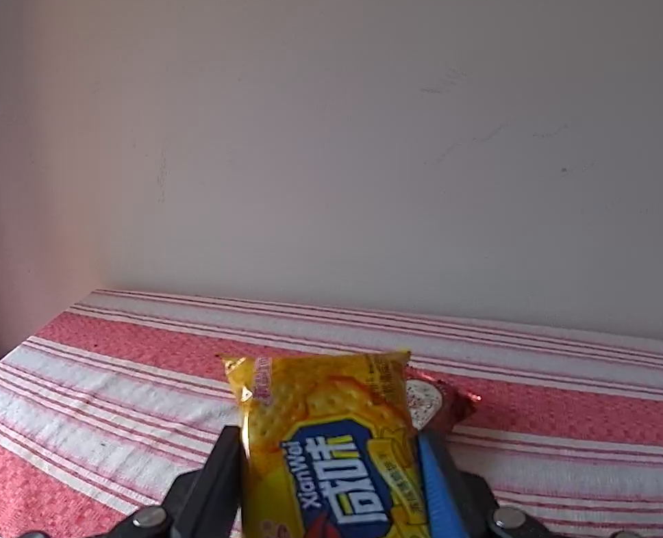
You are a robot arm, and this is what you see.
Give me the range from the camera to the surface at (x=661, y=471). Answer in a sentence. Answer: Relative to the camera, the surface at (x=661, y=471) sits at a depth of 16.6 cm.
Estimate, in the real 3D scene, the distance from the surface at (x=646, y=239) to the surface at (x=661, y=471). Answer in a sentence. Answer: The surface at (x=661, y=471) lies at a distance from the surface at (x=646, y=239) of about 19.5 cm.
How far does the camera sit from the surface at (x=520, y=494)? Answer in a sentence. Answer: From the viewpoint of this photo, the surface at (x=520, y=494) is 16.8 cm away.
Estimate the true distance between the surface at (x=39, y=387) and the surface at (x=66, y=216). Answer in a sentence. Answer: The estimated distance from the surface at (x=66, y=216) to the surface at (x=39, y=387) is 23.8 cm.
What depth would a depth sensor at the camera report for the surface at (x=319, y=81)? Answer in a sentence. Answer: Along the camera's viewing axis, the surface at (x=319, y=81) is 31.1 cm out.
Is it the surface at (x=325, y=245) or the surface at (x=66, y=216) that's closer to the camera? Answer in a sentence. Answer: Of the surface at (x=66, y=216) and the surface at (x=325, y=245), the one nearer the lens is the surface at (x=325, y=245).
